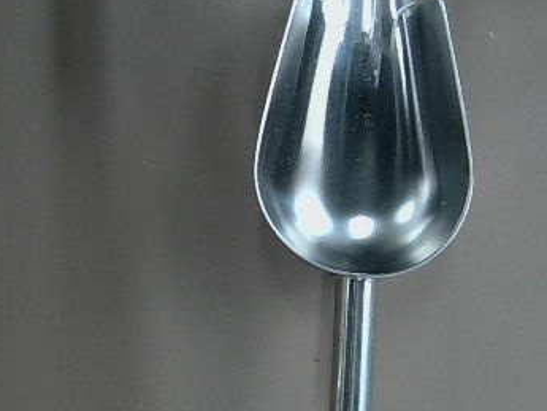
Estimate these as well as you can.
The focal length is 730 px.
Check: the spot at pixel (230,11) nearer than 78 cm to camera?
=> yep
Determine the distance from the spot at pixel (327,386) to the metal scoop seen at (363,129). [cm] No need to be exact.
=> The actual distance between the spot at pixel (327,386) and the metal scoop seen at (363,129) is close to 13 cm.
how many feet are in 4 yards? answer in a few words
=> 12 feet
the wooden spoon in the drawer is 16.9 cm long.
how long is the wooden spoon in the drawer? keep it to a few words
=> 16.9 cm
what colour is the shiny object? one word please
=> silver
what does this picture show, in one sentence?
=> a shiny metal scoop with a rounded bowl and a straight handle lies on a plain grey surface.
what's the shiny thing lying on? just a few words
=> a plain grey surface
